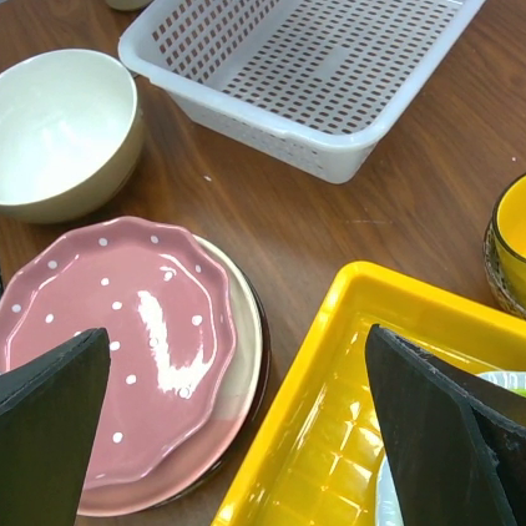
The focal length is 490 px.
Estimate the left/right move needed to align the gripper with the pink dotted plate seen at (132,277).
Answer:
79 mm left
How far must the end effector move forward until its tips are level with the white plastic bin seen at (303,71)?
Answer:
424 mm
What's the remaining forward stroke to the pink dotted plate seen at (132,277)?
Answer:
153 mm
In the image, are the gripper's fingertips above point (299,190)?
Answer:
no
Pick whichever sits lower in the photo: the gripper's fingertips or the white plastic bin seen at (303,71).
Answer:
the gripper's fingertips
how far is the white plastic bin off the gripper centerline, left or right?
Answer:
68 mm right
